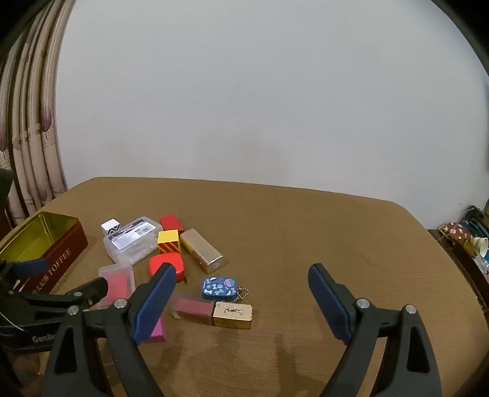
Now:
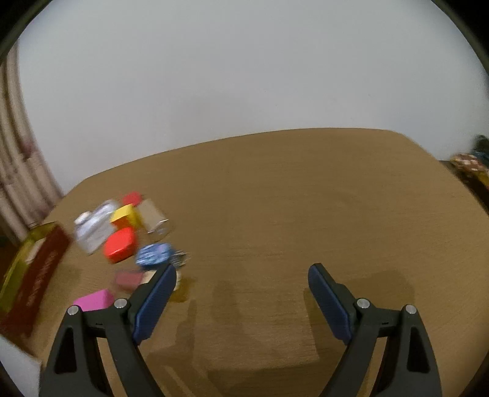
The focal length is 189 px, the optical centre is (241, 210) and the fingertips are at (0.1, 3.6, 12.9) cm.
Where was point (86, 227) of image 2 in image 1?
[124, 241]
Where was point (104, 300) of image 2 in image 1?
[162, 326]
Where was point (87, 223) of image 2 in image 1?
[125, 237]
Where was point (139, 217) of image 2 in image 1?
[185, 244]
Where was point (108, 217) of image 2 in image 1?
[149, 237]
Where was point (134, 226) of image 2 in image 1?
[179, 252]
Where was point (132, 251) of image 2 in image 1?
[183, 277]
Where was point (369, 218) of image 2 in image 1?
[383, 276]
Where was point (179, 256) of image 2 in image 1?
[239, 290]
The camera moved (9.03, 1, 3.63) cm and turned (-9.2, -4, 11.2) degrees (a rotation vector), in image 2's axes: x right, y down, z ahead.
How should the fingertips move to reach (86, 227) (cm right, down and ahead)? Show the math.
Match in image 1: (124, 241)
Lens distortion: too large to triangulate
Depth by eye: about 21.3 cm
Right of the camera: about -23.6 cm
Down from the camera: about 2.6 cm
From the fingertips = (right, down, depth) - fingertips = (-23.6, 2.6, 21.3) - (0.1, 3.6, 12.9) = (-23.7, -1.0, 8.4) cm
If I closed now, would that point be between the fingertips? no
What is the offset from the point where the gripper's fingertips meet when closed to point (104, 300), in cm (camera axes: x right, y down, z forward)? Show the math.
Match in image 1: (162, 326)
Lens distortion: too large to triangulate
Depth by eye: about 13.9 cm
Right of the camera: about -14.1 cm
Down from the camera: about 9.2 cm
From the fingertips = (right, down, depth) - fingertips = (-14.1, 9.2, 13.9) - (0.1, 3.6, 12.9) = (-14.2, 5.6, 1.0) cm
If I closed now, would that point be between the fingertips? no
